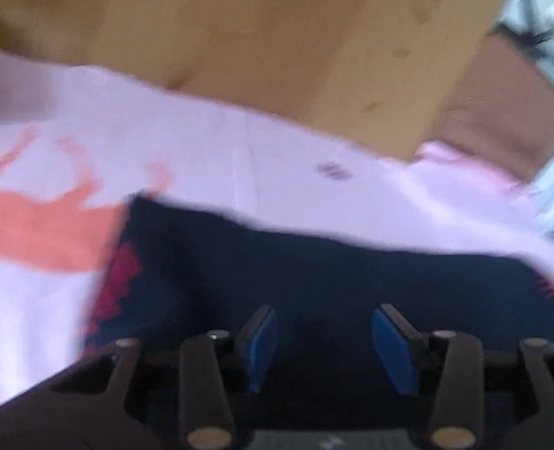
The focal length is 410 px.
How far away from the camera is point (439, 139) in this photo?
1.678ft

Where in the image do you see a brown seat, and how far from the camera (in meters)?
(509, 116), 0.502 meters

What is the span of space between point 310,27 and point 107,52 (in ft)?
0.691

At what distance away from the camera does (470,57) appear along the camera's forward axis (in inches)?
16.90

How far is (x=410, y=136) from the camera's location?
1.625 ft

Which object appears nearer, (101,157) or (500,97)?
(101,157)

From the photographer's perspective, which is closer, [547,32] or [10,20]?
[10,20]

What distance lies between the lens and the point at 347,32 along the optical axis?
0.395 meters

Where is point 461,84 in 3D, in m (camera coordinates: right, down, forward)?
(0.230, -0.178, 0.455)

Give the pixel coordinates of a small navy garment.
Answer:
(321, 260)

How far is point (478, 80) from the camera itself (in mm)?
454

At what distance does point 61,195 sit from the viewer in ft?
0.767

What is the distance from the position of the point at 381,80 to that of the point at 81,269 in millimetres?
380

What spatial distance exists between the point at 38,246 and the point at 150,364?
0.148 meters

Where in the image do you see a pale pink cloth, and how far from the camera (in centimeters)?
(210, 138), 37.3 centimeters

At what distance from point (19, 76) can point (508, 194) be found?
2.305ft

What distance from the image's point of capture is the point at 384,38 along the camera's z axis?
40.5 centimetres

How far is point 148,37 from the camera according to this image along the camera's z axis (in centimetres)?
36.0

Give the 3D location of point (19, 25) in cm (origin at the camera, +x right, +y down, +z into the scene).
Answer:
(-26.1, -18.9, 30.5)

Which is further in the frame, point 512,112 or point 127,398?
point 512,112
